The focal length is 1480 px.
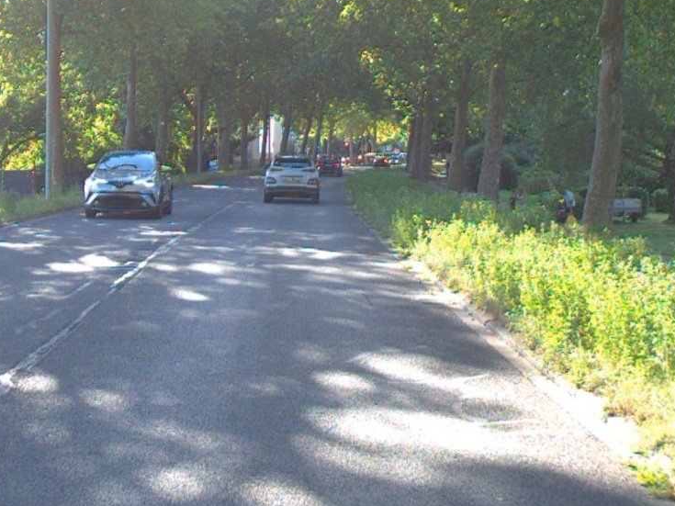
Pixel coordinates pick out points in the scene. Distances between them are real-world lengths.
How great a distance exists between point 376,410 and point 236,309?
578 centimetres

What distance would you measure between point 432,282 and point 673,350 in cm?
896

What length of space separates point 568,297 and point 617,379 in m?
2.46

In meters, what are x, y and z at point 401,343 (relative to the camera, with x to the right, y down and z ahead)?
(0.53, 0.72, 12.38)

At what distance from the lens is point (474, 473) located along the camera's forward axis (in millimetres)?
7361

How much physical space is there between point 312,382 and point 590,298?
303 centimetres

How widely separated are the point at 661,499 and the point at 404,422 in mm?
2058

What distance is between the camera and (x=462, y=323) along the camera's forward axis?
1420cm

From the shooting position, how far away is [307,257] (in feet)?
72.8

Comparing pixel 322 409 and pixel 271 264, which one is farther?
pixel 271 264

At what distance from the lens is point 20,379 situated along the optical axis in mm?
9954

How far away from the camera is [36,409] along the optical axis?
8927 mm

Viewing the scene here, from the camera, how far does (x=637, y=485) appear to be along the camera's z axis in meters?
7.25

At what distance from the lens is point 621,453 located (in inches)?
319

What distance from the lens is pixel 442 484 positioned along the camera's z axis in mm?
7085

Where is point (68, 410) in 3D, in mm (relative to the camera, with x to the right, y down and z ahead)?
(-1594, 887, 8835)

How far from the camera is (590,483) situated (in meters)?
7.25

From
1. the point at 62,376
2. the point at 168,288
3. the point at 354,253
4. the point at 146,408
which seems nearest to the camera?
the point at 146,408

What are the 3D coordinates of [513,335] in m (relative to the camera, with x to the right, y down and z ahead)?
(1.51, 0.67, 12.83)

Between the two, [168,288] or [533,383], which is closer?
[533,383]

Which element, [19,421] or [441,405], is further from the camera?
[441,405]

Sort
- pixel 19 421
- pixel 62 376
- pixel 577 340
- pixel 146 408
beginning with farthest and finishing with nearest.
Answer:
pixel 577 340 → pixel 62 376 → pixel 146 408 → pixel 19 421

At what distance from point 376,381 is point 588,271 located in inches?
118
